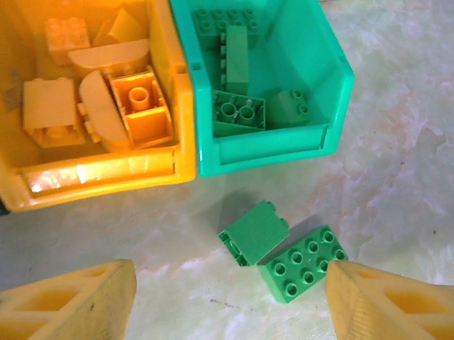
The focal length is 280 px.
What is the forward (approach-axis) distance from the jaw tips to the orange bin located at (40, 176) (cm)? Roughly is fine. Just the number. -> 7
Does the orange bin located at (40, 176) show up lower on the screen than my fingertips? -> no
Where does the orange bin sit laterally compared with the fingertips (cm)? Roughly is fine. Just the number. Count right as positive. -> -12
